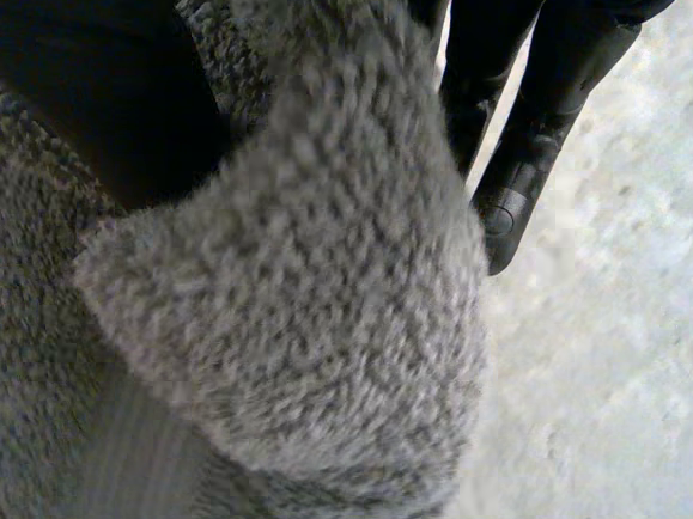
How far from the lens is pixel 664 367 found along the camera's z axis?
0.624m

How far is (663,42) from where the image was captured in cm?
67.6

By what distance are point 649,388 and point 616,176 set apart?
0.283 meters

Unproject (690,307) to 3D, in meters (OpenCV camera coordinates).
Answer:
(0.468, 0.066, 0.641)

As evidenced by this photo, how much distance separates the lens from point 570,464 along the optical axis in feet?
1.905

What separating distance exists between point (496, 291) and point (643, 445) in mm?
285

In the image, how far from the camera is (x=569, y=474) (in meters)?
0.579

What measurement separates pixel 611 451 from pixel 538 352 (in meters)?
0.163

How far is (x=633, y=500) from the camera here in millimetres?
595

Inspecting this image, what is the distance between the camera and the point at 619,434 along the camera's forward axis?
59.8 cm

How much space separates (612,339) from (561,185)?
0.682ft

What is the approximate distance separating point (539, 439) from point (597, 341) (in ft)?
0.481

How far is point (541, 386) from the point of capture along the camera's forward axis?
1.903ft

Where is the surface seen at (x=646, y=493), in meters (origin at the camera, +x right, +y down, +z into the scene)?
(0.384, 0.300, 0.600)

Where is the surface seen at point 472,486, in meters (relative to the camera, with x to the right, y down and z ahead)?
(0.148, 0.267, 0.551)

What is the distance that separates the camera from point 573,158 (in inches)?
24.45

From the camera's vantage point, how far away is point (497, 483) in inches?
21.98

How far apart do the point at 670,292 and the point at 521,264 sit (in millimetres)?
224
